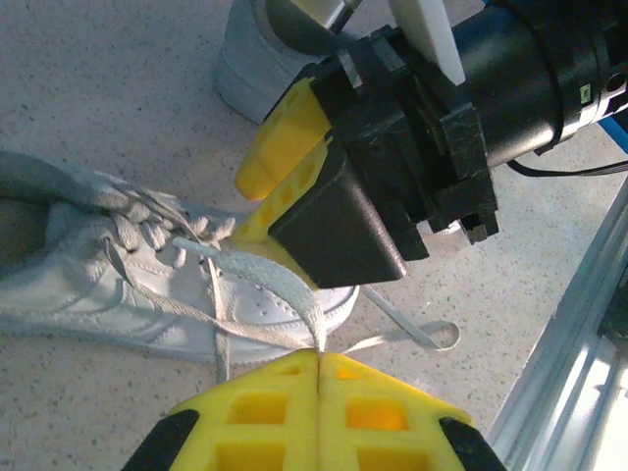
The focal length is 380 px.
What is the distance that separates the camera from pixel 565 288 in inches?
16.74

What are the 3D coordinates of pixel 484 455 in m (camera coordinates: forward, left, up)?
(0.054, -0.024, -0.032)

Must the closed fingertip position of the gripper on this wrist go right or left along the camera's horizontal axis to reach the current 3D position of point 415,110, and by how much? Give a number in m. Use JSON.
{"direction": "right", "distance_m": 0.031}

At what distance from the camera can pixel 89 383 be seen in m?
0.233

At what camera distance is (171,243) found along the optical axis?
0.193m

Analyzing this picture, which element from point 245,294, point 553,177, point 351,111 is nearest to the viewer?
point 351,111

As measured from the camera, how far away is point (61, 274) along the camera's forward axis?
16.7cm

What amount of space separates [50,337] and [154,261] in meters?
0.107

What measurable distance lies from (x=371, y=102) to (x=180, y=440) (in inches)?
4.22

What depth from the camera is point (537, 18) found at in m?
0.125

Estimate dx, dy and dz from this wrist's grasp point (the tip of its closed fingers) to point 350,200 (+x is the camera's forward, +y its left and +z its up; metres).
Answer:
(0.029, -0.010, 0.045)

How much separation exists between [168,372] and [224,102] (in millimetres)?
238

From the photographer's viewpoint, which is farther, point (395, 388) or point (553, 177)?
point (553, 177)

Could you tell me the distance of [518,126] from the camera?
133 mm

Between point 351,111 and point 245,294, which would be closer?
point 351,111

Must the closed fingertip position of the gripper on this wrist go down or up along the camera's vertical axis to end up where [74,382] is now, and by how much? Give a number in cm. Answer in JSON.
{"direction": "down", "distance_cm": 5.5}

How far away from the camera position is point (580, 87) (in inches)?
4.98

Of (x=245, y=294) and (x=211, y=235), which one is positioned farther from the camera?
(x=245, y=294)

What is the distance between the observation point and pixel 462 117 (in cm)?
10.2

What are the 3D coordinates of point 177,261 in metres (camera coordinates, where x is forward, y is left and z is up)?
(0.195, 0.070, -0.014)

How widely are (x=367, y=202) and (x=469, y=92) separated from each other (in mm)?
51

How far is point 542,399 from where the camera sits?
353 millimetres

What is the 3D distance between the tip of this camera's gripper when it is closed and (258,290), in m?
0.139

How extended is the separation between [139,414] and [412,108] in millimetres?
236

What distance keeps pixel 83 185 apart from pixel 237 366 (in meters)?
0.158

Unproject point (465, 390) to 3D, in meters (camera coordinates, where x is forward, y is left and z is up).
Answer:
(0.328, -0.131, -0.134)

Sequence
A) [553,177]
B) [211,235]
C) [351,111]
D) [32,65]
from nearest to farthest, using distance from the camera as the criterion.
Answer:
[351,111]
[211,235]
[32,65]
[553,177]
